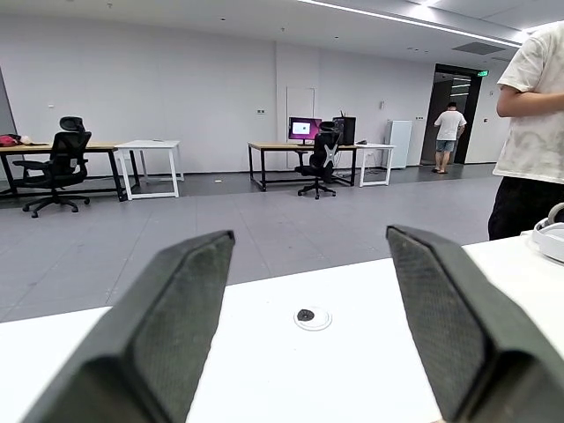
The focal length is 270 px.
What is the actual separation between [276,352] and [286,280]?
0.173 meters

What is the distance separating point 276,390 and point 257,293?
0.190m

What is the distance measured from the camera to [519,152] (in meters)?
1.007

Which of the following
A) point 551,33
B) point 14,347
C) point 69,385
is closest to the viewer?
point 69,385

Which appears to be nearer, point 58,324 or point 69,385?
point 69,385

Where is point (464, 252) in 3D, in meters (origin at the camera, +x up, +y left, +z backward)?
(-0.007, -0.044, -0.069)

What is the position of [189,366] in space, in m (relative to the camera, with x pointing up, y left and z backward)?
(-0.036, 0.027, -0.068)

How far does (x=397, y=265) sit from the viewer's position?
0.297 feet

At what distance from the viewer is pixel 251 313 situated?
43.6cm

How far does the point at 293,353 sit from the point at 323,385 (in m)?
0.059

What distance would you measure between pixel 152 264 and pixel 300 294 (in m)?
0.439

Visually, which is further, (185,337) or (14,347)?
(14,347)

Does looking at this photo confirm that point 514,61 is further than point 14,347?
Yes

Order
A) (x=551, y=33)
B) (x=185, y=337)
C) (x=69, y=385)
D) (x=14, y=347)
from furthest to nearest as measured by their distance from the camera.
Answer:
1. (x=551, y=33)
2. (x=14, y=347)
3. (x=185, y=337)
4. (x=69, y=385)

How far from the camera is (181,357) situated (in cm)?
6.5

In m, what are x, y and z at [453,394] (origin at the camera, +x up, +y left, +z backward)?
(-0.039, -0.037, -0.061)

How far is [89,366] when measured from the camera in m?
0.046

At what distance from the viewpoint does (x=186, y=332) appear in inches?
2.64

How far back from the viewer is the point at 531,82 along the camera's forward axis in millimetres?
945

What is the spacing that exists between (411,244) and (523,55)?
4.410ft

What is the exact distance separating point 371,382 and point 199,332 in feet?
1.083

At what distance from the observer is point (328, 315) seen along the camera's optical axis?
44.1 centimetres

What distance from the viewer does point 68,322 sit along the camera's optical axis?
0.400 m
